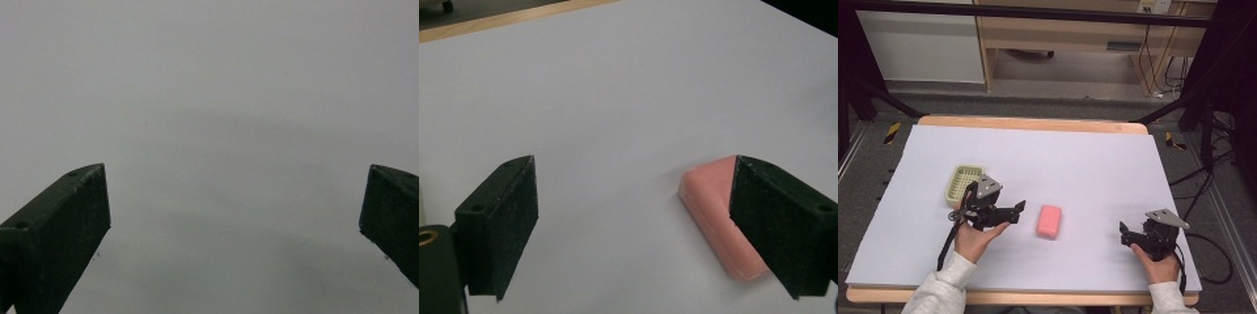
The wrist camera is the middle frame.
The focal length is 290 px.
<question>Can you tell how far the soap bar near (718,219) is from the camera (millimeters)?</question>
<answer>183 mm</answer>
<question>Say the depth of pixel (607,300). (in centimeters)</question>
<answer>16.8 cm</answer>
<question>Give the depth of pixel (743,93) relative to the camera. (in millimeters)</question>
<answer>315 mm</answer>
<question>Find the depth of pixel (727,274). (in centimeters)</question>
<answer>18.8 cm</answer>
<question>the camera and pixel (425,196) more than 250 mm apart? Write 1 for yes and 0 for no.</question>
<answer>0</answer>
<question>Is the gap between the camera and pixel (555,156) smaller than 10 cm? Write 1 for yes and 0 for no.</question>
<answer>0</answer>
